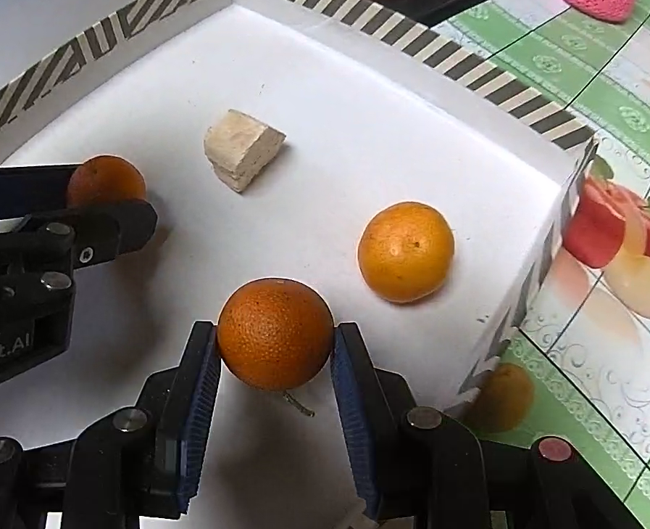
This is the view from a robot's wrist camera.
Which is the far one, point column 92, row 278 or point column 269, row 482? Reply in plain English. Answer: Point column 92, row 278 is further.
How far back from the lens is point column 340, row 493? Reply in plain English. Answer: Maybe 12.9 centimeters.
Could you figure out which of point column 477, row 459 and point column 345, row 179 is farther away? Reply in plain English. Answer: My answer is point column 345, row 179.
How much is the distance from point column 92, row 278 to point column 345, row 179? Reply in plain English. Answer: It's about 10.9 centimeters.
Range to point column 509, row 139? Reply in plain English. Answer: The camera is 18.8 centimeters from point column 509, row 139.
